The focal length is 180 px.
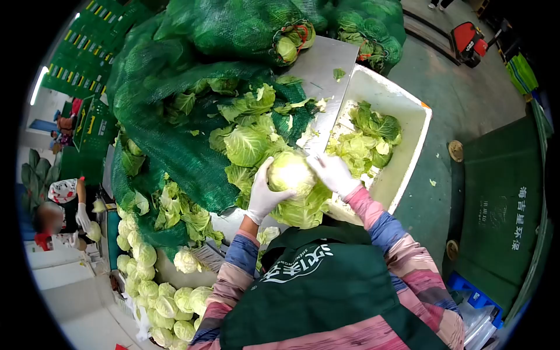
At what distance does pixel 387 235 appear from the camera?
317 millimetres

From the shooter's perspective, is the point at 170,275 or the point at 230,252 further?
the point at 170,275

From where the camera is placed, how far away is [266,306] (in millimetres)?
190

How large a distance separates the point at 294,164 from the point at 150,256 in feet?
2.662

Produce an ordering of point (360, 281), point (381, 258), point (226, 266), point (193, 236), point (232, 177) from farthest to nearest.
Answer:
point (193, 236) → point (232, 177) → point (226, 266) → point (381, 258) → point (360, 281)

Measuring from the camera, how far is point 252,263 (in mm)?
374

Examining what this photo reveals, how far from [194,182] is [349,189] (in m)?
0.478

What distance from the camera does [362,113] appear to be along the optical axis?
0.854 metres

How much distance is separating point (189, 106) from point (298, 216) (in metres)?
0.593

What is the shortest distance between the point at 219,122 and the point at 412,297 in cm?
73.7

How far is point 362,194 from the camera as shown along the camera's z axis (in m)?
0.378

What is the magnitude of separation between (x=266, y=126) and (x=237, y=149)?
12.0 cm

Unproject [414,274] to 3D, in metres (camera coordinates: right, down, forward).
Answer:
(0.215, 0.164, 0.213)

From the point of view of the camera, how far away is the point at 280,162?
0.459 metres

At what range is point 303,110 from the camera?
1.757 feet

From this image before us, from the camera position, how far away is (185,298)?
547mm

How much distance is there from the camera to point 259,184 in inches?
17.17

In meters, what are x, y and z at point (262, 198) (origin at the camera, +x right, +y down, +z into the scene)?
(-0.058, 0.048, 0.420)

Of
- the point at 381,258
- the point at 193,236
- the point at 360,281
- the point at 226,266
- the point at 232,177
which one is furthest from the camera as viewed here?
the point at 193,236

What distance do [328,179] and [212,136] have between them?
0.465 meters

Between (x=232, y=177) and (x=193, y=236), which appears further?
(x=193, y=236)

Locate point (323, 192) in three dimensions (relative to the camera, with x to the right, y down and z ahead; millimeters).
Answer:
(112, 46, 545)

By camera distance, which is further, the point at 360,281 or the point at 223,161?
the point at 223,161
